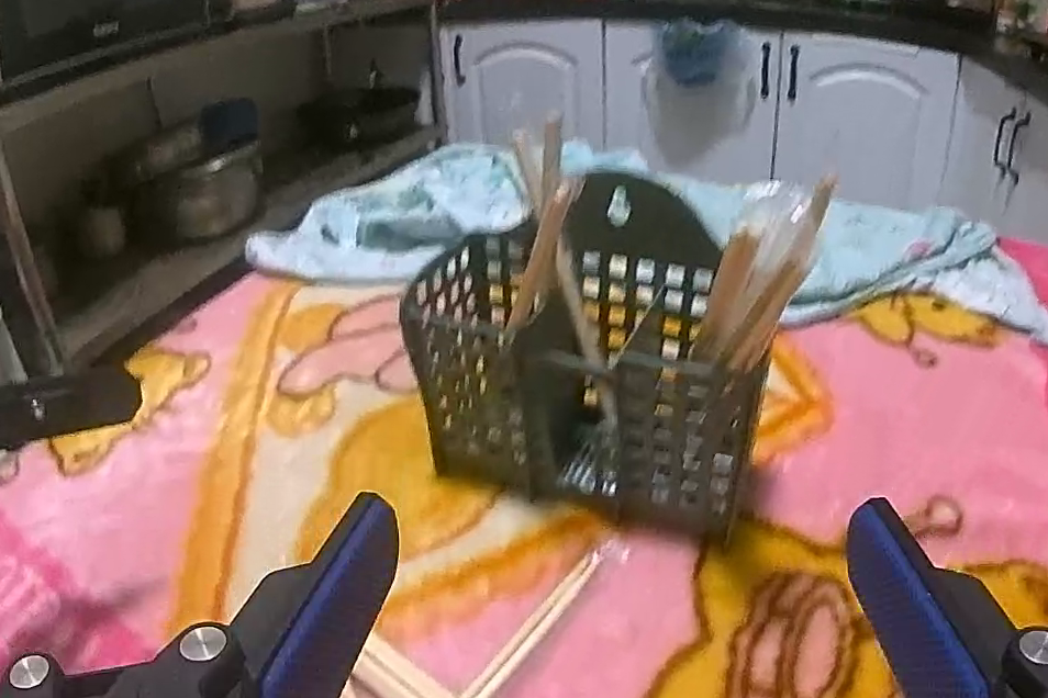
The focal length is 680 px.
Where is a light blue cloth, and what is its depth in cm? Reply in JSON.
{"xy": [381, 233], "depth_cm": 62.0}
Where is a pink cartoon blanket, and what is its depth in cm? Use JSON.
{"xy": [728, 678], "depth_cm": 26.2}
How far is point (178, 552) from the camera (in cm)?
30.4
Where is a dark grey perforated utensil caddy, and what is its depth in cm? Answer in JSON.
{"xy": [515, 416], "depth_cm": 33.3}
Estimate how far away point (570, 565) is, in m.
0.317
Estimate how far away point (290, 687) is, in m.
0.073
